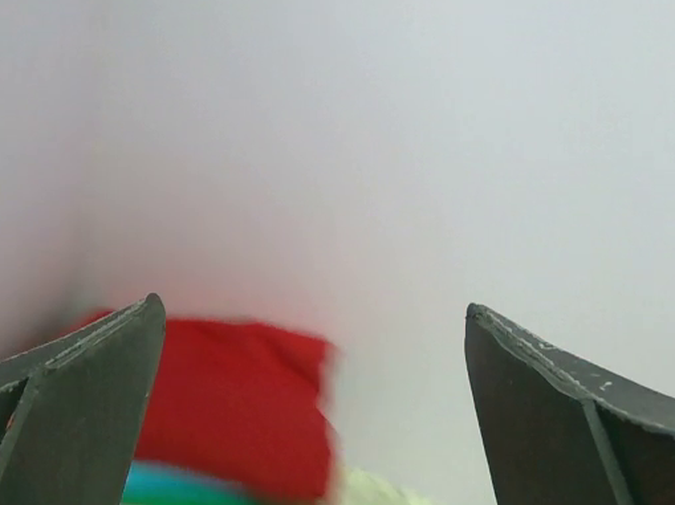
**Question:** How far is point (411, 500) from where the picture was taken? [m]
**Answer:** roughly 0.67 metres

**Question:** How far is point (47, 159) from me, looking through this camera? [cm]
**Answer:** roughly 39 centimetres

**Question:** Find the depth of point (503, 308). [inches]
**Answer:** roughly 19 inches

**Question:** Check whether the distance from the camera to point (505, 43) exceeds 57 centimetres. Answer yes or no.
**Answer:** no

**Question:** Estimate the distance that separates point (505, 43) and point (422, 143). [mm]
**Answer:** roughly 90 millimetres

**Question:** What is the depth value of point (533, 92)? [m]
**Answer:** roughly 0.36 metres

